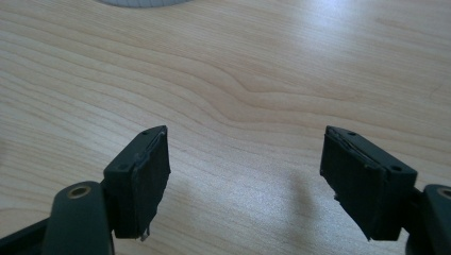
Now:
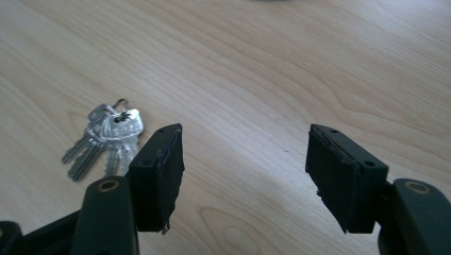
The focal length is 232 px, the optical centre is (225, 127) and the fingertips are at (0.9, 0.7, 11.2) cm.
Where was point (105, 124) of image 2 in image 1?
out of view
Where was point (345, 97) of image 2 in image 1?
[247, 80]
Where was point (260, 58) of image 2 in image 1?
[150, 59]
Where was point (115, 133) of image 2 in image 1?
out of view
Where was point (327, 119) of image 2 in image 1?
[230, 106]
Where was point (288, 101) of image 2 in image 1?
[184, 95]
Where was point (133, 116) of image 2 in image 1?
out of view
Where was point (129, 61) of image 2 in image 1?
out of view
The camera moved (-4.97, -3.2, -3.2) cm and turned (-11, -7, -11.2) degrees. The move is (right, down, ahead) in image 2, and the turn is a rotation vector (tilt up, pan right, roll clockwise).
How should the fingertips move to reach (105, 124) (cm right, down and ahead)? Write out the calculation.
Same point in image 1: out of view, so can't triangulate
Depth ≈ 17.0 cm
Right of the camera = (x − centre x) × depth ÷ focal length = (105 − 225) × 17.0 ÷ 232 = -8.8 cm
Down from the camera = (y − centre y) × depth ÷ focal length = (124 − 127) × 17.0 ÷ 232 = -0.2 cm
From the fingertips = (right, down, depth) − fingertips = (-8.8, -0.2, 17.0) − (0.9, 0.7, 11.2) = (-9.7, -0.9, 5.8) cm
Would the fingertips close on that exact spot? no
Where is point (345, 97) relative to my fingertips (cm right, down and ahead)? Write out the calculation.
Same point in image 1: (247, 80)
Lens distortion: small
With the camera's turn undone = (247, 80) rotated by (11, 7, 11.2) degrees = (292, 38)
Shift in y = 38 − 97 = -59 px
Pixels from centre = 38 − 127 = -89 px
Depth = (focal length × move down − pixels from centre × move ahead) ÷ shift = (232 × (-3.2) − (-89) × (-3.2)) ÷ (-59) = (-742.4 − 284.8) ÷ (-59) = -1027.2 ÷ (-59) = 17.4 cm
Right of the camera = (x − centre x) × depth ÷ focal length = (345 − 225) × 17.4 ÷ 232 = 9.0 cm
Down from the camera = (y − centre y) × depth ÷ focal length = (97 − 127) × 17.4 ÷ 232 = -2.2 cm
From the fingertips = (right, down, depth) − fingertips = (9.0, -2.2, 17.4) − (0.9, 0.7, 11.2) = (8.1, -2.9, 6.2) cm
Would the fingertips close on that exact spot? no
